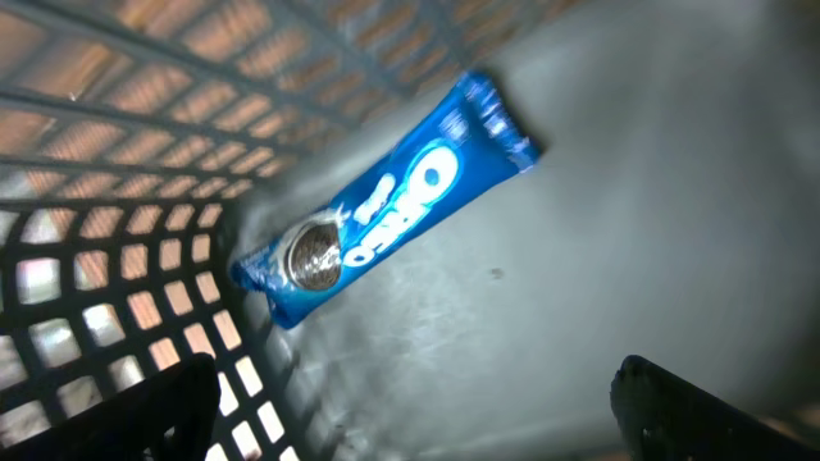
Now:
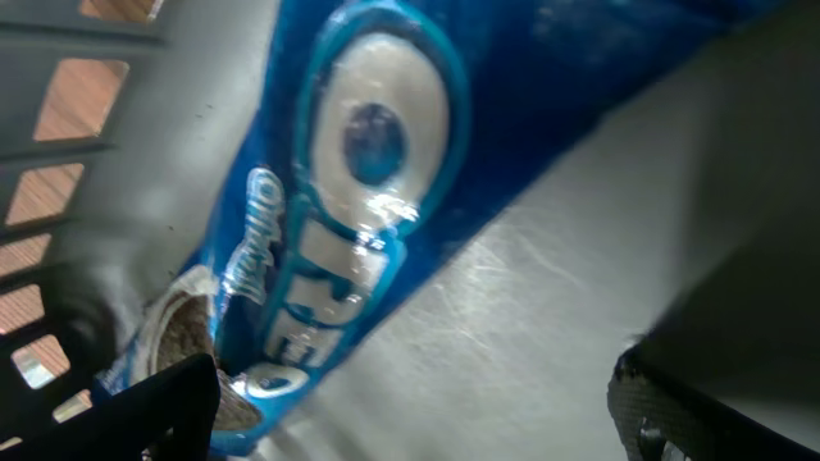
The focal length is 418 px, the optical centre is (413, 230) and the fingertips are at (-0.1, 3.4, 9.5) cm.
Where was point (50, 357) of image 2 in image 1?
[203, 249]
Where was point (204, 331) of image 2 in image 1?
[329, 235]
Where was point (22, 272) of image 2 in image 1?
[224, 199]
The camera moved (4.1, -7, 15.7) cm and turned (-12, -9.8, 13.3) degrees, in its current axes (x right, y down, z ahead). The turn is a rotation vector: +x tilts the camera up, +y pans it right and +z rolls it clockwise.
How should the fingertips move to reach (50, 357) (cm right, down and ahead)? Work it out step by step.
In image 1: (203, 249)
Lens distortion: small
With the camera's turn undone = (203, 249) rotated by (12, 9.8, -13.3) degrees = (285, 200)
Shift in x = 285 - 50 = 235 px
Pixels from centre = 285 - 413 = -128 px
Depth = (focal length × move right - pixels from centre × move ahead) / shift = (418 × 4.1 - (-128) × 15.7) / 235 = (1713.8 - (-2009.6)) / 235 = 3723.4 / 235 = 15.8 cm
Right of the camera ≈ -13.9 cm
Down from the camera ≈ 4.9 cm
Offset = (right, down, depth) - fingertips = (-13.9, 4.9, 15.8) - (-0.1, 3.4, 9.5) = (-13.8, 1.5, 6.3) cm
Would the fingertips close on that exact spot? no
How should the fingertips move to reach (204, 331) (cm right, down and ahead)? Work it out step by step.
In image 1: (329, 235)
Lens distortion: small
With the camera's turn undone = (329, 235) rotated by (12, 9.8, -13.3) degrees = (394, 159)
Shift in x = 394 - 204 = 190 px
Pixels from centre = 394 - 413 = -19 px
Depth = (focal length × move right - pixels from centre × move ahead) / shift = (418 × 4.1 - (-19) × 15.7) / 190 = (1713.8 - (-298.3)) / 190 = 2012.1 / 190 = 10.6 cm
Right of the camera = (x - centre x) × depth / focal length = (204 - 413) × 10.6 / 418 = -5.3 cm
Down from the camera = (y - centre y) × depth / focal length = (331 - 230) × 10.6 / 418 = 2.6 cm
Offset = (right, down, depth) - fingertips = (-5.3, 2.6, 10.6) - (-0.1, 3.4, 9.5) = (-5.2, -0.8, 1.1) cm
Would the fingertips close on that exact spot? no
